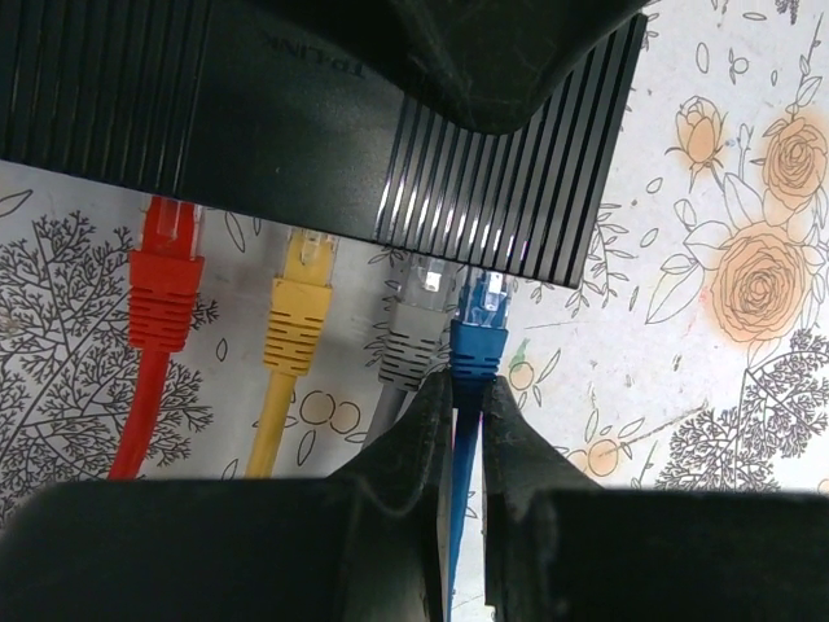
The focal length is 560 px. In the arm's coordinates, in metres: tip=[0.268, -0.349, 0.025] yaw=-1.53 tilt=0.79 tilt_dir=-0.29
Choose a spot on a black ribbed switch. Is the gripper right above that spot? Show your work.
Black ribbed switch: at (311, 118)
Spot straight below the gripper: (455, 377)
Gap right in the image ~ -0.037 m
Gap up in the image ~ 0.063 m
Image right, in the arm's axes = (cos(yaw), sin(yaw)) = (cos(-1.53), sin(-1.53)) = (0.041, -0.999)
Image up, in the arm's axes = (-sin(yaw), cos(yaw)) = (0.999, 0.041)
Move = gap right * image right + gap up * image up = -0.037 * (0.041, -0.999) + 0.063 * (0.999, 0.041) = (0.061, 0.040) m
Target = tip + move = (0.268, -0.349) + (0.061, 0.040) = (0.329, -0.309) m
Length of the move = sqrt(0.061**2 + 0.040**2) = 0.073 m
Lined up (within 0.02 m)? 0.073 >= 0.02, so no
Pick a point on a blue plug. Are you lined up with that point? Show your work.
Blue plug: at (481, 340)
Spot straight below the gripper: (455, 377)
Gap right in the image ~ 0.002 m
Gap up in the image ~ 0.014 m
Image right, in the arm's axes = (cos(yaw), sin(yaw)) = (cos(-1.53), sin(-1.53)) = (0.041, -0.999)
Image up, in the arm's axes = (-sin(yaw), cos(yaw)) = (0.999, 0.041)
Move = gap right * image right + gap up * image up = 0.002 * (0.041, -0.999) + 0.014 * (0.999, 0.041) = (0.014, -0.001) m
Target = tip + move = (0.268, -0.349) + (0.014, -0.001) = (0.282, -0.350) m
Length of the move = sqrt(0.014**2 + (-0.001)**2) = 0.014 m
Lined up (within 0.02 m)? 0.014 < 0.02, so yes
